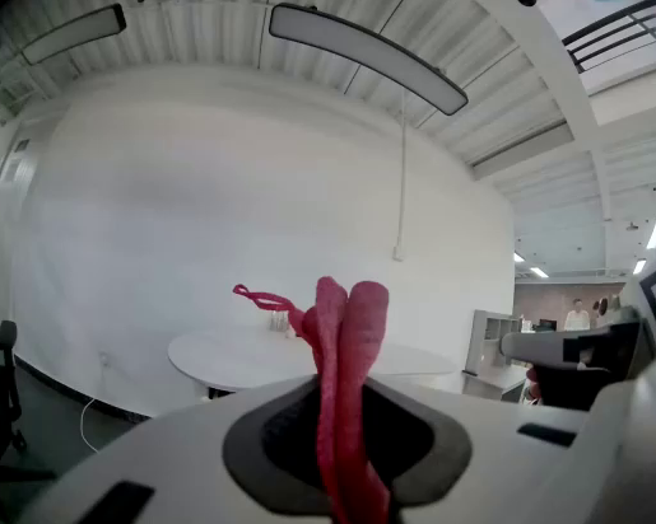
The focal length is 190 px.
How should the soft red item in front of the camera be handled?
Hold it gently but securely, and keep its loose, dangling end from snagging on anything.
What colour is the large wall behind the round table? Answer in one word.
White
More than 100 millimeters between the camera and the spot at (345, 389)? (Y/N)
N
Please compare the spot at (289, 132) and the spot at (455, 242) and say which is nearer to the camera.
spot at (289, 132)
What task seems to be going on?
Handling a soft red item with a gripper
